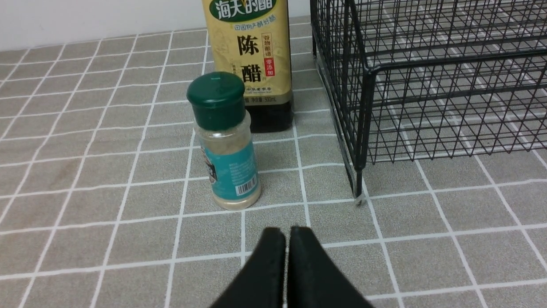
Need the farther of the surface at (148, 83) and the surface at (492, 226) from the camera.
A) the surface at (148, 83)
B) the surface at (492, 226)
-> A
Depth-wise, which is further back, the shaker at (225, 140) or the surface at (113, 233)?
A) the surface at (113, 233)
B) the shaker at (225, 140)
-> A
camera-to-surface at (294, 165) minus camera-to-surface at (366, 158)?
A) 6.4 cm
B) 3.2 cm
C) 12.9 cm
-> A
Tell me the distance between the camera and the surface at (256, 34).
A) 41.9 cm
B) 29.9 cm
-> B
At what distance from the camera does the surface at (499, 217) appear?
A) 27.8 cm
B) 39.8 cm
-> A
